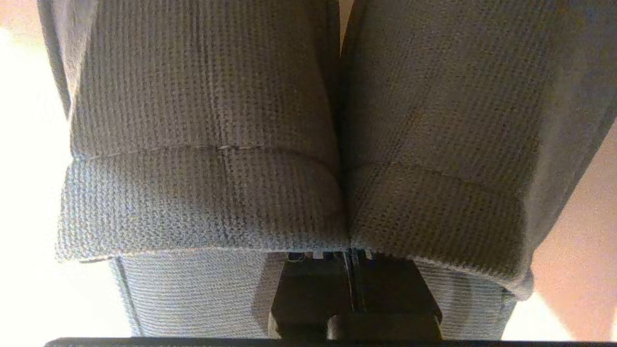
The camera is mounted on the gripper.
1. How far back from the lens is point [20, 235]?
Approximately 25.1 centimeters
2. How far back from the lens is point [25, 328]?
Approximately 25.8 centimeters
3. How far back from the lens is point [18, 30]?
Approximately 15.8 centimeters
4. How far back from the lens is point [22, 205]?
Approximately 24.8 centimeters
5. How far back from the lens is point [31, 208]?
Approximately 24.8 centimeters
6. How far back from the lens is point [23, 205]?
Approximately 24.8 centimeters
